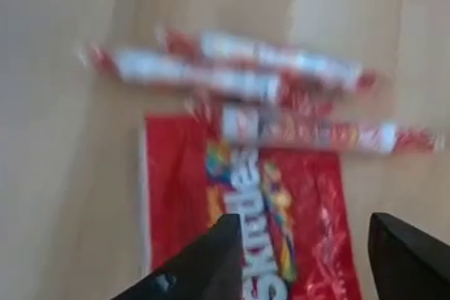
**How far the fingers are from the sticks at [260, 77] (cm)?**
7.5

